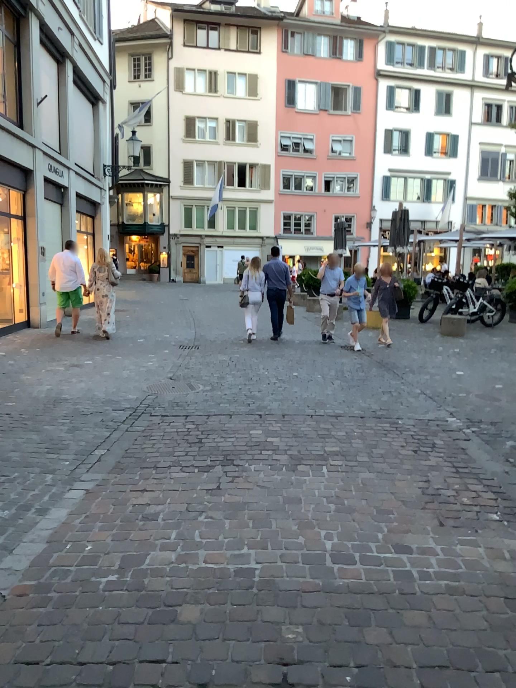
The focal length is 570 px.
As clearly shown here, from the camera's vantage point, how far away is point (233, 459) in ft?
13.2

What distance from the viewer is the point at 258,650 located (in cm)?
198

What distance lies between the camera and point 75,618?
7.20ft

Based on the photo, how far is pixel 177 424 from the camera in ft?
16.1

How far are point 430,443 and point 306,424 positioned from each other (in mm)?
1030

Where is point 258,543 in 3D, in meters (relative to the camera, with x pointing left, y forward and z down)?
(-0.01, 2.76, 1.00)

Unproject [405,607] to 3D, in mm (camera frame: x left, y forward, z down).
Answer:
(-586, 2232, 1066)

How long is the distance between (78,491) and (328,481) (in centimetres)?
154

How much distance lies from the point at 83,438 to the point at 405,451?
8.20 ft

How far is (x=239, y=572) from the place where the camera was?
8.15 feet

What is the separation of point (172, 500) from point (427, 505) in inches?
57.7

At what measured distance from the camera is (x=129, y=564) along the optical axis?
8.47 feet

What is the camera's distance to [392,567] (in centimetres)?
253

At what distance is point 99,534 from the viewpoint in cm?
288

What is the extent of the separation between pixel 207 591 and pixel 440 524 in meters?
1.34

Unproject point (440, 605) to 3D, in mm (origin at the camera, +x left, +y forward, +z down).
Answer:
(-731, 2254, 1066)

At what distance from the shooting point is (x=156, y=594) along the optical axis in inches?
91.9
